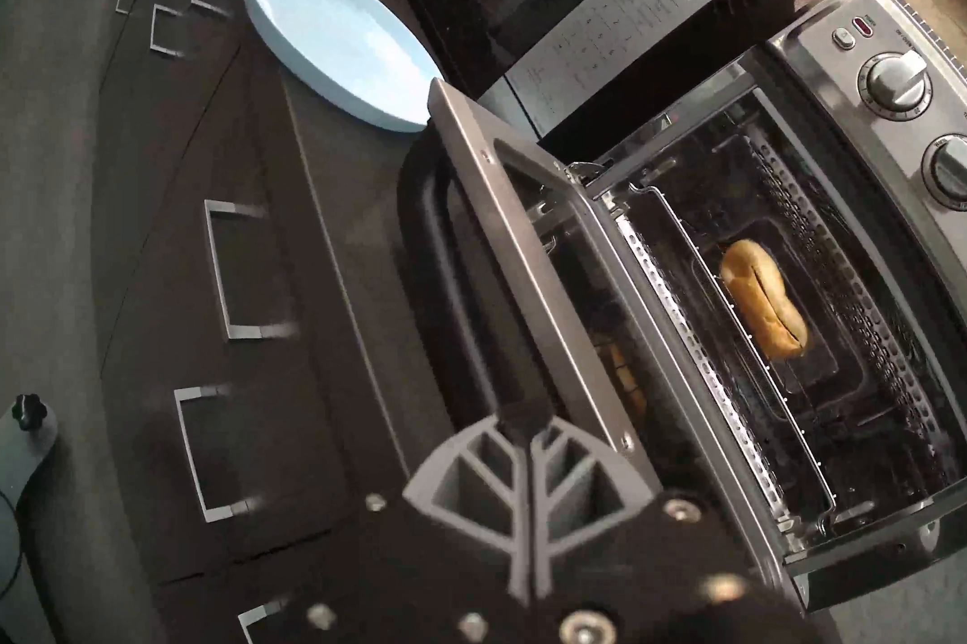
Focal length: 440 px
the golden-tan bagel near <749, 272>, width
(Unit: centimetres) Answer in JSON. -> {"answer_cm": 3.8}
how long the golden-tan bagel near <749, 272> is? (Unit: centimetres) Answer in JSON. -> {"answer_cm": 10.0}
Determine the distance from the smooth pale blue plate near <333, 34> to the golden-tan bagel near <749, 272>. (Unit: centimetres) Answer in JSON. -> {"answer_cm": 37.6}
